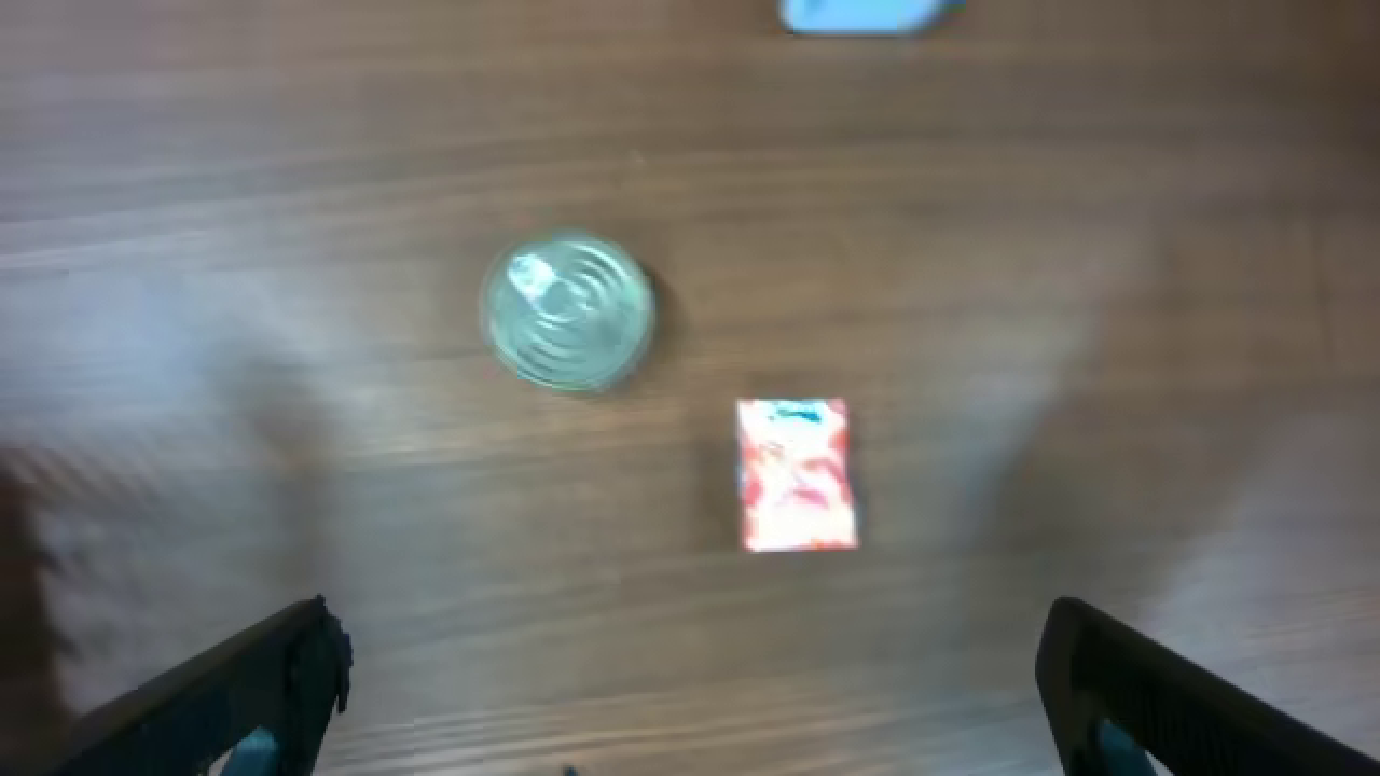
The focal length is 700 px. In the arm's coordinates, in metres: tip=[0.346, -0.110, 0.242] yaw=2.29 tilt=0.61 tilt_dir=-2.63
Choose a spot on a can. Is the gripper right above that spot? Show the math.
Can: pixel (568, 311)
Where the gripper would land: (610, 528)
Error right in the image ≈ -0.024 m
Error up in the image ≈ 0.100 m
Image right, in the arm's axes = (cos(yaw), sin(yaw)) = (cos(2.29), sin(2.29)) = (-0.659, 0.752)
Image up, in the arm's axes = (-sin(yaw), cos(yaw)) = (-0.752, -0.659)
Move = error right * image right + error up * image up = -0.024 * (-0.659, 0.752) + 0.100 * (-0.752, -0.659) = (-0.059, -0.084) m
Goal = tip + move = (0.346, -0.110) + (-0.059, -0.084) = (0.287, -0.194) m
Length of the move = sqrt((-0.059)^2 + (-0.084)^2) = 0.103 m
Lined up (within 0.02 m)? 0.103 >= 0.02, so no
